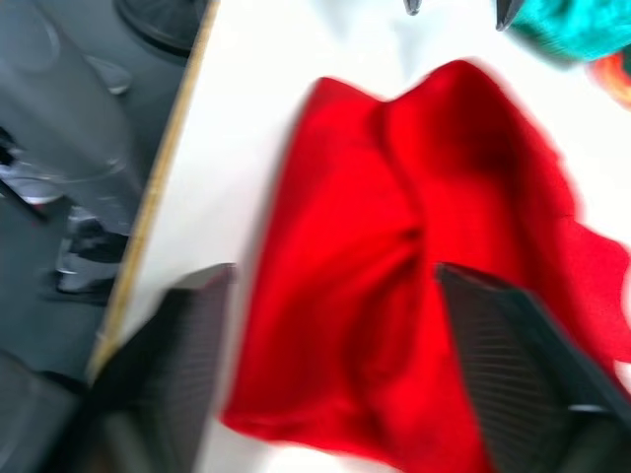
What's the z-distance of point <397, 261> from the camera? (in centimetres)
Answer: 15.8 centimetres.
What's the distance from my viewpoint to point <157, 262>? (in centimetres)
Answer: 14.5 centimetres.
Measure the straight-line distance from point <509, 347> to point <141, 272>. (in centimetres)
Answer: 12.4 centimetres.
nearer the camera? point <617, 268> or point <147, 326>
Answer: Point <147, 326>.
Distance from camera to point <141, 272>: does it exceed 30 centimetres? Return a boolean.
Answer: False
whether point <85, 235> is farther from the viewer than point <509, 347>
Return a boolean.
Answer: True
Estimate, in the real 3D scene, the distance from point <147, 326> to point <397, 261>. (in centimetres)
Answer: 10.9 centimetres.
